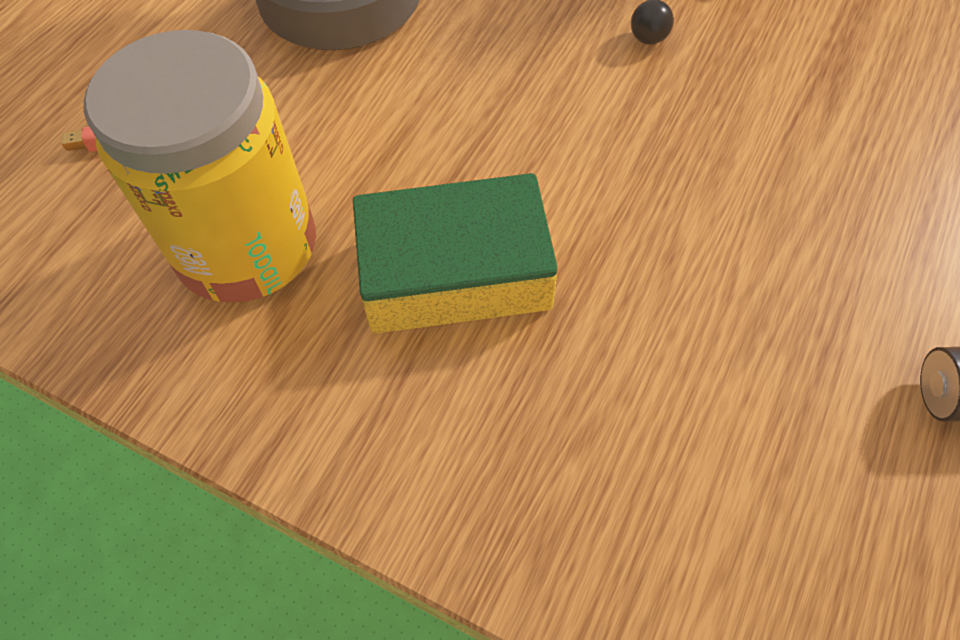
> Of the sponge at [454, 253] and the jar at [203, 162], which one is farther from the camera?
The sponge.
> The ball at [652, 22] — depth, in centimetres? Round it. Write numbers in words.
Forty-six centimetres.
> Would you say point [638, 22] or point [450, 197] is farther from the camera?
Point [638, 22].
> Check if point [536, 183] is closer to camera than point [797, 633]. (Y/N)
N.
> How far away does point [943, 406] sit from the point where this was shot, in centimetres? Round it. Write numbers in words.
Thirty-five centimetres.
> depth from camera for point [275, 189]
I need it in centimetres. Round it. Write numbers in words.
Thirty-five centimetres.
